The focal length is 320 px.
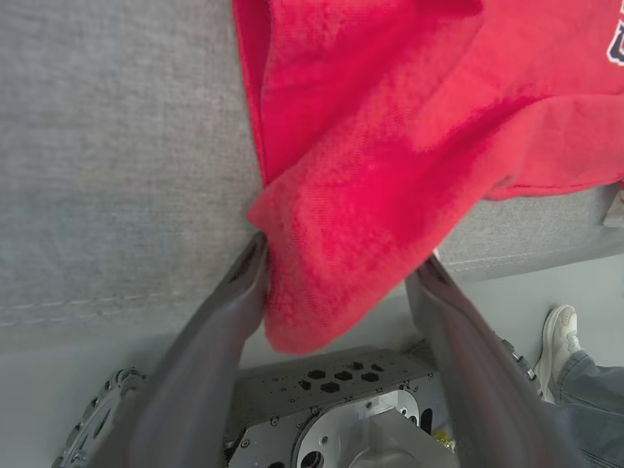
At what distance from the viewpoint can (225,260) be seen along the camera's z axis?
0.100m

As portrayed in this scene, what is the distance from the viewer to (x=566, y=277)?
858mm

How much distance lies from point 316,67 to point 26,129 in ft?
0.220

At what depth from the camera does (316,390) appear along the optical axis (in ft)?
1.200

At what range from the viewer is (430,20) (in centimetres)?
8.8

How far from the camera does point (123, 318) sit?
96mm

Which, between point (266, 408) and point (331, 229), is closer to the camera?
point (331, 229)

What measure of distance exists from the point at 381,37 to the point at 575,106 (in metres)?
0.112

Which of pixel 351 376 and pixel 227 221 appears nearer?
pixel 227 221

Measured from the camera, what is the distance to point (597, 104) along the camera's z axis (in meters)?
0.139

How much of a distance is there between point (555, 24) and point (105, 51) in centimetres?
15.8

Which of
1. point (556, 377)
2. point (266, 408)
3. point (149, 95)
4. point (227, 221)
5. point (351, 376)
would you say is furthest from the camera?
point (556, 377)

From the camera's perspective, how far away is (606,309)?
1.044 m

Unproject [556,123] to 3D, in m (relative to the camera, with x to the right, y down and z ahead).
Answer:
(0.109, -0.050, 0.133)

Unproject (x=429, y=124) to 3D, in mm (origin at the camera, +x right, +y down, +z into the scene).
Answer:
(39, -36, 100)

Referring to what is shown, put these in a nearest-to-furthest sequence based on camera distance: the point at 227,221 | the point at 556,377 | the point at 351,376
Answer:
the point at 227,221 < the point at 351,376 < the point at 556,377

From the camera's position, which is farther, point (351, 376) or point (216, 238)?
point (351, 376)

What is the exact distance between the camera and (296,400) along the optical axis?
0.350m

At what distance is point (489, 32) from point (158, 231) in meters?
0.125

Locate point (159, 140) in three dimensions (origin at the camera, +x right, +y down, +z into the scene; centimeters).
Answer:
(-3.6, -2.2, 7.6)

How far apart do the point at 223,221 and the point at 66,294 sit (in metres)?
0.043

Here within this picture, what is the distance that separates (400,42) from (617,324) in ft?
5.208

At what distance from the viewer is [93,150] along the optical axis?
0.231 ft
